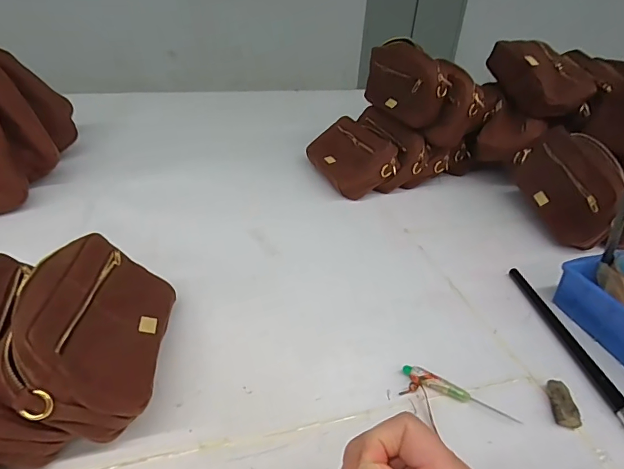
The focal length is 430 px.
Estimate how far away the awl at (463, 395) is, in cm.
42.6
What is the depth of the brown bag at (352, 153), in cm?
83.2
